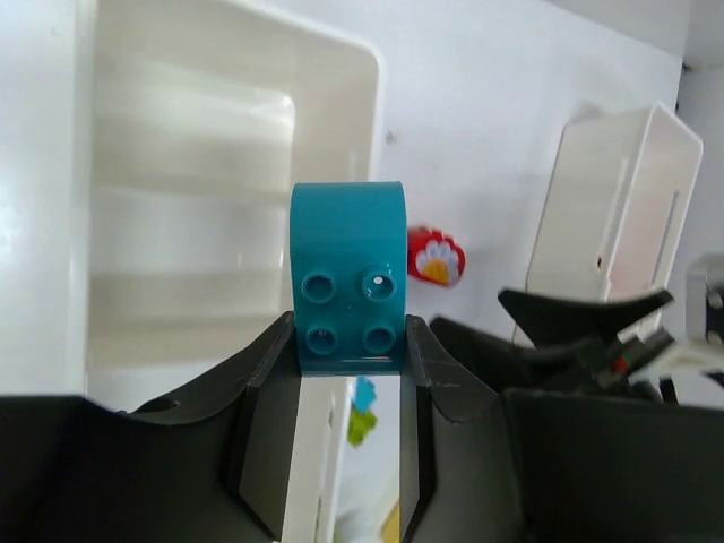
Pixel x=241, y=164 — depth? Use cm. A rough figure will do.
around 29 cm
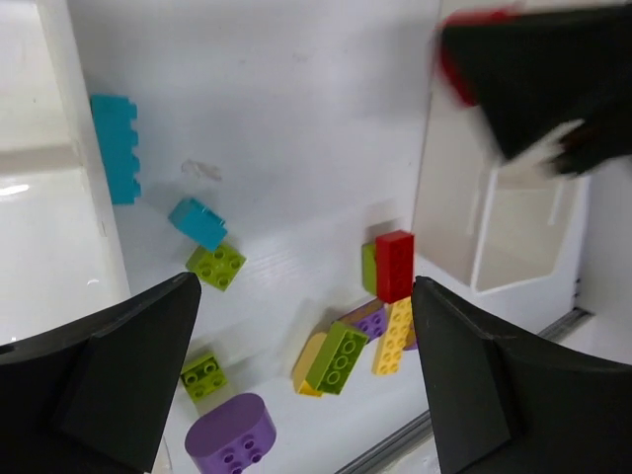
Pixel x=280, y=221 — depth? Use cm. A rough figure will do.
around 33 cm
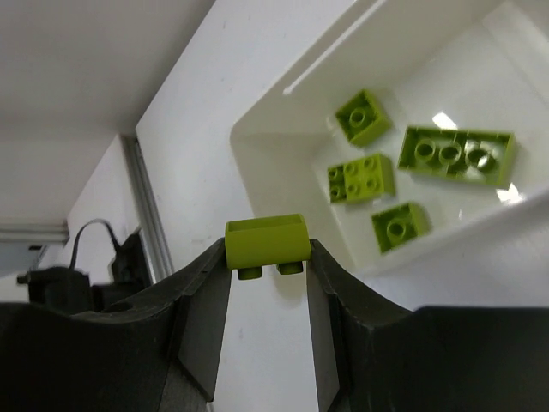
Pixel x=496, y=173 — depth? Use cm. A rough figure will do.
around 20 cm
